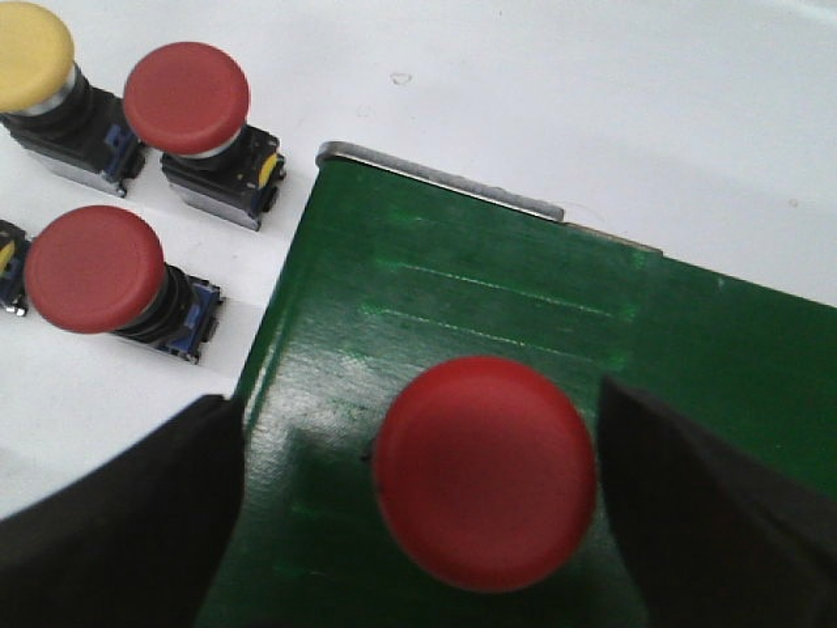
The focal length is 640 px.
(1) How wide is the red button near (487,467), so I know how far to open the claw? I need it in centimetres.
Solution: 4.0
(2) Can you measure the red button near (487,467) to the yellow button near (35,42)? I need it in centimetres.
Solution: 18.8
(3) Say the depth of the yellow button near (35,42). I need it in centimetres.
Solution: 19.8
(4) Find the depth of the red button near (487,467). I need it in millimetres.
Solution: 115
